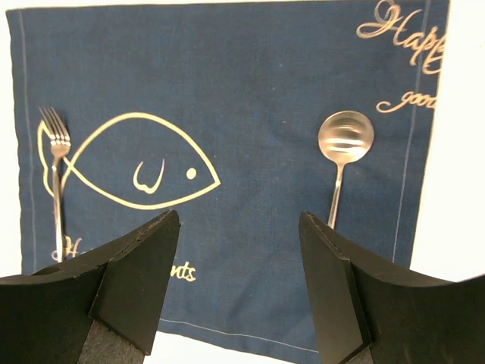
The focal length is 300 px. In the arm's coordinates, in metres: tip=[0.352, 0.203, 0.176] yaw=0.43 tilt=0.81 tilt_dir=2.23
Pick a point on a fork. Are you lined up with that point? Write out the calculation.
Fork: at (55, 174)
Going straight down, the gripper lands at: (281, 186)
Offset right in the image ≈ -0.273 m
Offset up in the image ≈ 0.007 m
Image right, in the arm's axes = (cos(yaw), sin(yaw)) = (cos(0.43), sin(0.43)) = (0.909, 0.417)
Image up, in the arm's axes = (-sin(yaw), cos(yaw)) = (-0.417, 0.909)
Move = offset right * image right + offset up * image up = -0.273 * (0.909, 0.417) + 0.007 * (-0.417, 0.909) = (-0.251, -0.107) m
New position = tip + move = (0.352, 0.203) + (-0.251, -0.107) = (0.101, 0.096) m
Distance to move = sqrt((-0.251)^2 + (-0.107)^2) = 0.273 m
Lined up (within 0.02 m)? 0.273 >= 0.02, so no
